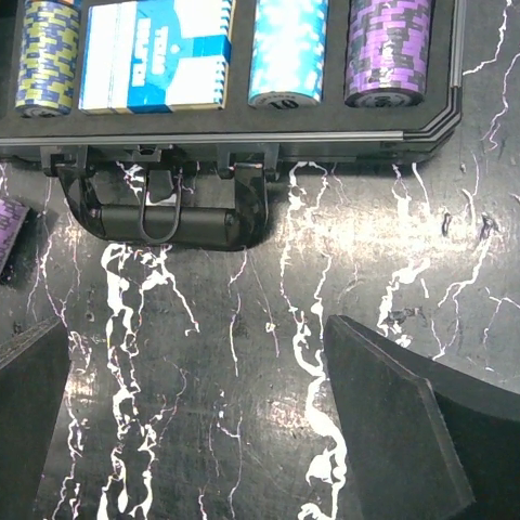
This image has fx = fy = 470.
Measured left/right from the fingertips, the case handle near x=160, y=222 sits 0.024 metres to the left.
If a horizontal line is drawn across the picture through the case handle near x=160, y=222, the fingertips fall below it.
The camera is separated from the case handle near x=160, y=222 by 0.306 metres.
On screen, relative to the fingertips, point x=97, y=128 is higher.
